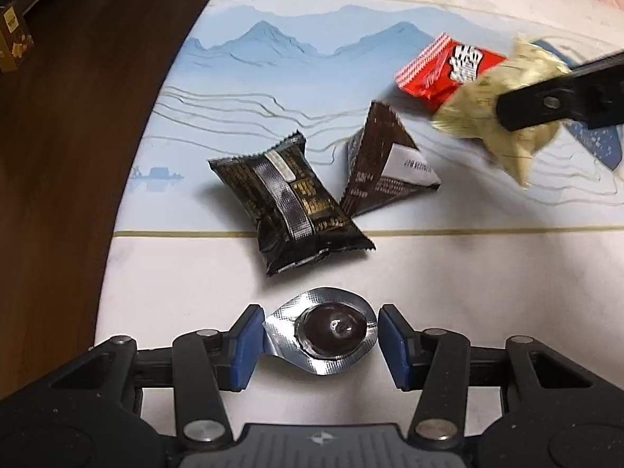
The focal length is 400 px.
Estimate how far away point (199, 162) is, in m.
0.231
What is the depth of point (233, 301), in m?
0.185
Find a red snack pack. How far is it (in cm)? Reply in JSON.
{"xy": [450, 64], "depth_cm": 26.3}
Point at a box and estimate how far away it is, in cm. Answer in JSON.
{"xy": [7, 33], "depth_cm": 131.4}
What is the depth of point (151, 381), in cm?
8.9
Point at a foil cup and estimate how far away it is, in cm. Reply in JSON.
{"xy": [324, 330], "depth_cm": 15.3}
